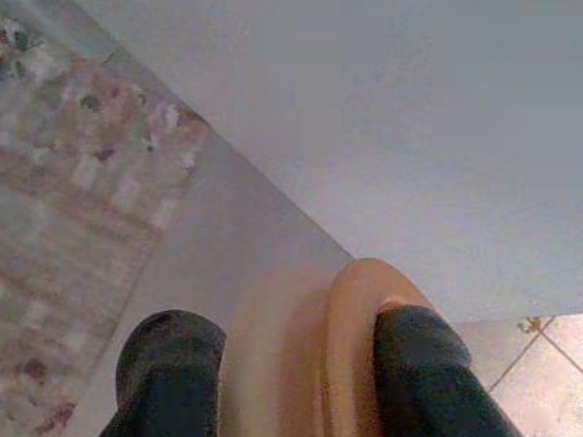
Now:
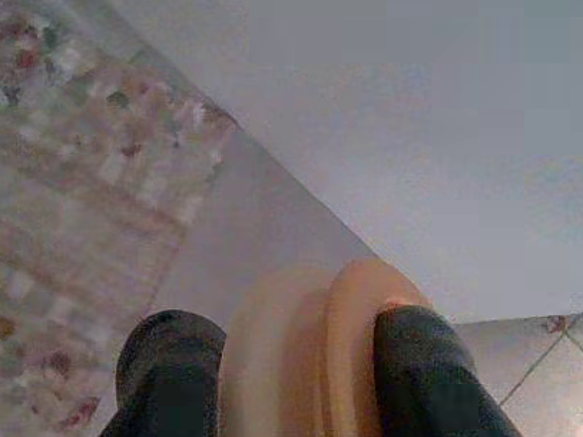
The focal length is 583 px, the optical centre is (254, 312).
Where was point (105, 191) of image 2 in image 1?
[78, 195]
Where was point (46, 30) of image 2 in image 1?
[16, 34]
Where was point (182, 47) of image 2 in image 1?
[152, 51]
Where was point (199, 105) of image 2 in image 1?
[172, 107]
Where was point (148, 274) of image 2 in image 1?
[122, 278]
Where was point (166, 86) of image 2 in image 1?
[139, 89]
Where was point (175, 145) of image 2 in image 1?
[149, 149]
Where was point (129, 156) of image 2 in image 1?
[102, 160]
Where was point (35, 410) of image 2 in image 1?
[10, 417]
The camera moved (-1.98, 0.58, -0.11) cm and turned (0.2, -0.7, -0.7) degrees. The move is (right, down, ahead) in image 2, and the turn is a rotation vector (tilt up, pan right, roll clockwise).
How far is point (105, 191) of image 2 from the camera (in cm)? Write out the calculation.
Match in image 1: (78, 195)
Lens distortion: small
With the camera's turn undone = (78, 195) rotated by (-0.2, 0.7, 0.7) degrees = (87, 195)
Parallax in x = 87 − 105 = -18 px
Pixels from centre = 87 − 254 = -167 px
Depth = (focal length × move right − pixels from centre × move ahead) ÷ parallax = (583 × (-1.98) − (-167) × (-0.11)) ÷ (-18) = (-1154.34 − 18.37) ÷ (-18) = -1172.71 ÷ (-18) = 65.2 cm
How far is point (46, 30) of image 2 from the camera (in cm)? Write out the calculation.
Match in image 1: (16, 34)
Lens distortion: small
With the camera's turn undone = (16, 34) rotated by (-0.2, 0.7, 0.7) degrees = (28, 35)
Parallax in x = 28 − 46 = -18 px
Pixels from centre = 28 − 254 = -226 px
Depth = (focal length × move right − pixels from centre × move ahead) ÷ parallax = (583 × (-1.98) − (-226) × (-0.11)) ÷ (-18) = (-1154.34 − 24.86) ÷ (-18) = -1179.2 ÷ (-18) = 65.5 cm
